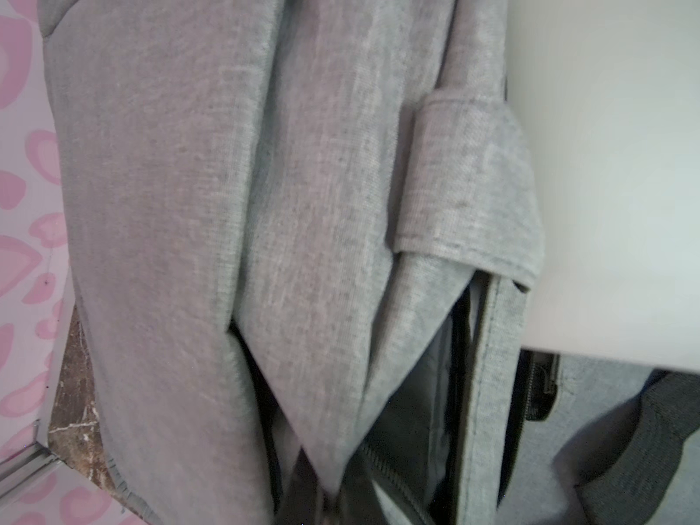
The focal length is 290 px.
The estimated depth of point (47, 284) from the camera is 32 cm.
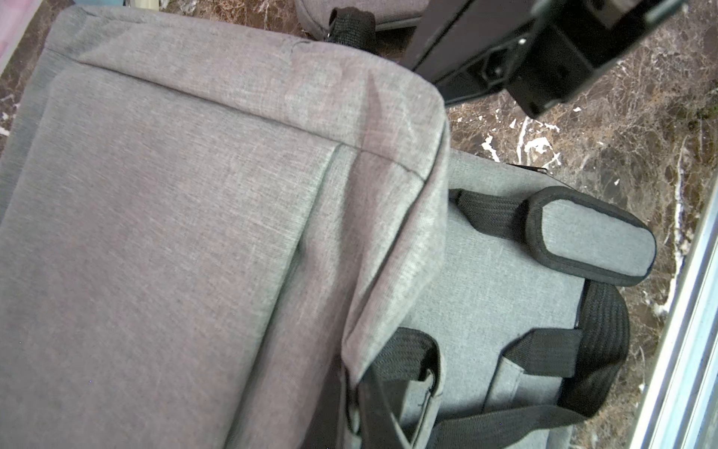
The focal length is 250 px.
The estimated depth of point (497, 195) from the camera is 22 cm.
